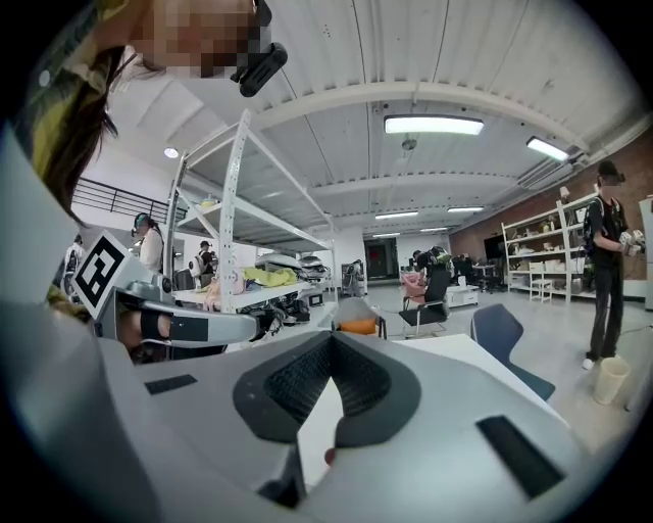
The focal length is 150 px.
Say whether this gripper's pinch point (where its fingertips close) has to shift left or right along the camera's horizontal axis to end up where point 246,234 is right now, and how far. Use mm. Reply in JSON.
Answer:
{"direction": "left", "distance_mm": 693}

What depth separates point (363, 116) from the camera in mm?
1519

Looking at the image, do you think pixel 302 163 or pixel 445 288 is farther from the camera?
pixel 302 163

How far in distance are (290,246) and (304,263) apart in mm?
275

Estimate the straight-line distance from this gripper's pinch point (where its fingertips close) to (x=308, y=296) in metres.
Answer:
1.991

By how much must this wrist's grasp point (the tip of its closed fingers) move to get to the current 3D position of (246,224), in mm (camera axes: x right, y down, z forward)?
(-537, -258, 796)

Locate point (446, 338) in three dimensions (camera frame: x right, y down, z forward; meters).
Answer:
(0.529, 0.380, 0.563)

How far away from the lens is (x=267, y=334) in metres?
0.867

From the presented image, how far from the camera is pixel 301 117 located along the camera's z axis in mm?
1503

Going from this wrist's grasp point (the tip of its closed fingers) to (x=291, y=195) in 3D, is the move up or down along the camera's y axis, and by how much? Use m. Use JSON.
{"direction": "up", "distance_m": 0.652}

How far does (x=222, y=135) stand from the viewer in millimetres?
642

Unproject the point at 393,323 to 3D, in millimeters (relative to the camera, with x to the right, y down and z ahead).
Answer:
(1198, 1302, 2731)

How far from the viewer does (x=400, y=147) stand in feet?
6.705

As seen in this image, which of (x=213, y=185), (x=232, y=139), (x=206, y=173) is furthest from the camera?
(x=213, y=185)

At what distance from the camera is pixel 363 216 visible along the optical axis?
5.051m

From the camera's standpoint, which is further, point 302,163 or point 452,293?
point 452,293

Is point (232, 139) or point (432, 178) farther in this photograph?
point (432, 178)

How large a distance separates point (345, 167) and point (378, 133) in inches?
35.91

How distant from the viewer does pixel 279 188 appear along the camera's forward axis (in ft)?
4.204

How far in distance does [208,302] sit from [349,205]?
4.345m

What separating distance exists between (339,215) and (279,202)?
3.737m

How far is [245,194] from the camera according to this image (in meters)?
1.305

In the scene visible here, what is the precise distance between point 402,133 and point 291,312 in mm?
2752

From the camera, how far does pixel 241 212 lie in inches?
25.54

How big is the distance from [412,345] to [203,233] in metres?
1.448

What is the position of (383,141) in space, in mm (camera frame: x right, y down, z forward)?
(778, -1729, 1945)

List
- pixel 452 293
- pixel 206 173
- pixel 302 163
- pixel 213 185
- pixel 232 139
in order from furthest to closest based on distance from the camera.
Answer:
1. pixel 452 293
2. pixel 302 163
3. pixel 213 185
4. pixel 206 173
5. pixel 232 139
